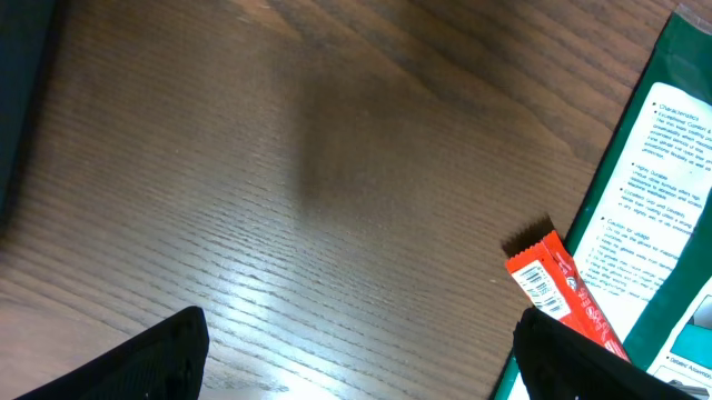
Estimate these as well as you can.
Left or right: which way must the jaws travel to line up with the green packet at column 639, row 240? Right
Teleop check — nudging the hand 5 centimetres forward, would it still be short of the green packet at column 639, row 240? Yes
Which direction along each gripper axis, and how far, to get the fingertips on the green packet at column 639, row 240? 15.3 centimetres right; 3.3 centimetres down; 9.5 centimetres forward
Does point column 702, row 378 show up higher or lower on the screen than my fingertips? Lower
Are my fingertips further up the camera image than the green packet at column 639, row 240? No
